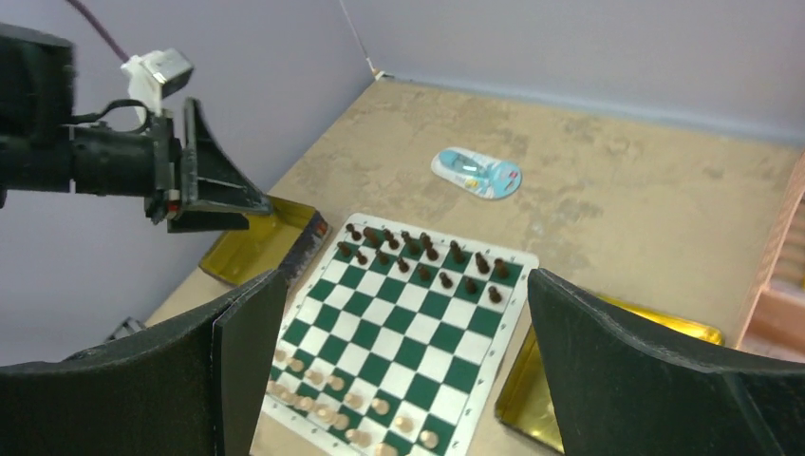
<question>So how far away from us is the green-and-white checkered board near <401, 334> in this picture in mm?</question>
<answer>The estimated depth of the green-and-white checkered board near <401, 334> from the camera is 555 mm.</answer>
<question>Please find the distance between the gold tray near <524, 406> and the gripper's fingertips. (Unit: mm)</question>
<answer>The gap from the gripper tips to the gold tray near <524, 406> is around 369 mm.</answer>
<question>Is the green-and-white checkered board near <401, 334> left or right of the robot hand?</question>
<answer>With the gripper as reference, the green-and-white checkered board near <401, 334> sits to the left.</answer>
